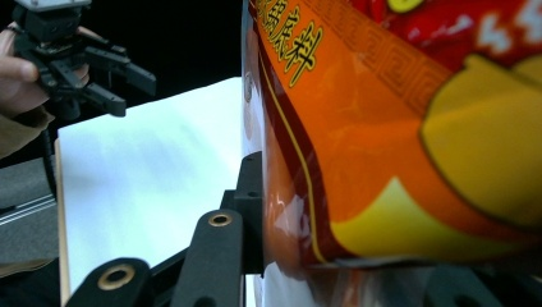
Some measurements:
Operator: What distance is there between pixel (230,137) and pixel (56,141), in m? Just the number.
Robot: 0.342
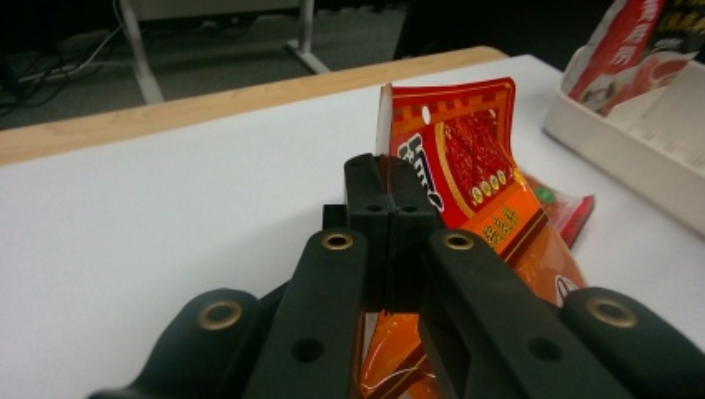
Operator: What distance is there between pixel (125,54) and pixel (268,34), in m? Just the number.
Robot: 0.724
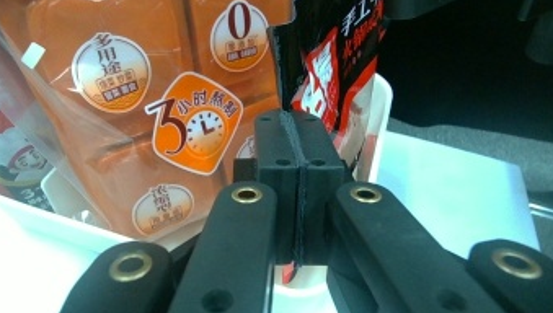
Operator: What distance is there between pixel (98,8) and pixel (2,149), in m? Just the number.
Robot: 0.103
